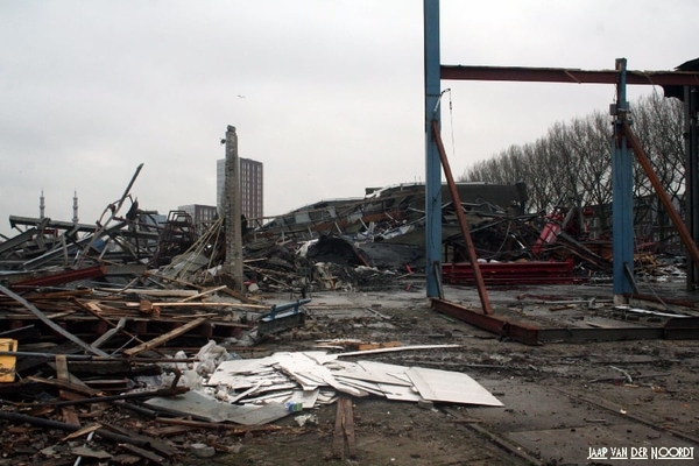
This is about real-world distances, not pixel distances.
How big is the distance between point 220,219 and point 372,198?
1597 centimetres

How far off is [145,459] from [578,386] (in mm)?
4224

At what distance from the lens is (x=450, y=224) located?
24.6 metres

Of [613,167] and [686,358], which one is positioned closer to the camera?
[686,358]

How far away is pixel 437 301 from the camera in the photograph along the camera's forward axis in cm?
1183

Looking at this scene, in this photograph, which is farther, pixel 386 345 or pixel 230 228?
pixel 230 228

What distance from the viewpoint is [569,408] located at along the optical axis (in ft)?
15.9

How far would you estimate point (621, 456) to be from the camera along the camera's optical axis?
12.3 ft

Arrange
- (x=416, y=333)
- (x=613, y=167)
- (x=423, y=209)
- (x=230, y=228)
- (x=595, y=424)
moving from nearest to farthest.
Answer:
1. (x=595, y=424)
2. (x=416, y=333)
3. (x=613, y=167)
4. (x=230, y=228)
5. (x=423, y=209)

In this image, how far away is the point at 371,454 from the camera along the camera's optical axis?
378 centimetres

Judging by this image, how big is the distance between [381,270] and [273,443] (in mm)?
17725

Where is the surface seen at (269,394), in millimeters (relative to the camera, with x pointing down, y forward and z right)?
(1471, 5043, -727)

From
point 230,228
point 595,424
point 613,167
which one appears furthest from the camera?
point 230,228

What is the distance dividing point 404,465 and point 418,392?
1.54 meters

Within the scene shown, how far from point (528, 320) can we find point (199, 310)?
18.7 ft

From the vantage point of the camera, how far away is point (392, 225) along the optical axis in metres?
28.1

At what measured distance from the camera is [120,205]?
51.9 feet

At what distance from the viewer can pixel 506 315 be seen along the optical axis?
11.0m

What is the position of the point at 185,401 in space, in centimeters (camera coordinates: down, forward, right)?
(141, 463, -137)

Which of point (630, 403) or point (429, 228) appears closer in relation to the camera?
point (630, 403)

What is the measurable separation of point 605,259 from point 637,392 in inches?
725

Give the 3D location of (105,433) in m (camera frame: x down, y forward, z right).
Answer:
(1.38, 3.81, -1.68)

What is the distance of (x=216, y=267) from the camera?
16.4 meters
